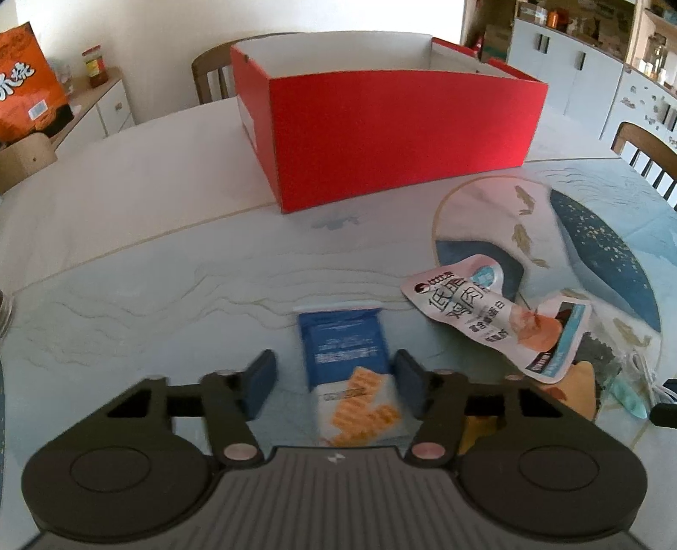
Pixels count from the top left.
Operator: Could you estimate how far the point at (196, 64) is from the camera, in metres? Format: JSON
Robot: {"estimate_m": 0.710}
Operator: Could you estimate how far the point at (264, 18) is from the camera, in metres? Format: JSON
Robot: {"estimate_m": 0.778}
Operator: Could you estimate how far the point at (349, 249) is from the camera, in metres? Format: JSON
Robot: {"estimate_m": 0.222}
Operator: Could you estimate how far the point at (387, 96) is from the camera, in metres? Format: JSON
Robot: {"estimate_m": 0.194}
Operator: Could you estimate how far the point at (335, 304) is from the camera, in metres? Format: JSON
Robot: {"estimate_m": 0.192}
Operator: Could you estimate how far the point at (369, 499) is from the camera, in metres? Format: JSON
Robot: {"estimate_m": 0.046}
